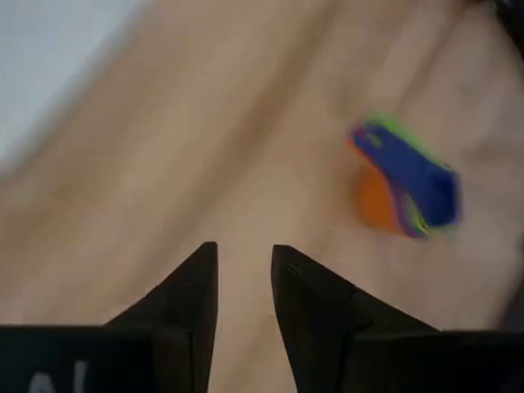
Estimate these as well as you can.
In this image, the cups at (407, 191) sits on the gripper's right.
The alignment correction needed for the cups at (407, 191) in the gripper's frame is 6.1 inches to the right and 1.7 inches down.
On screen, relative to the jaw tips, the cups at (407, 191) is higher.
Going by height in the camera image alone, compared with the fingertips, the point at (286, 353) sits lower.
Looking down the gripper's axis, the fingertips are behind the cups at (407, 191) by 7.7 inches.
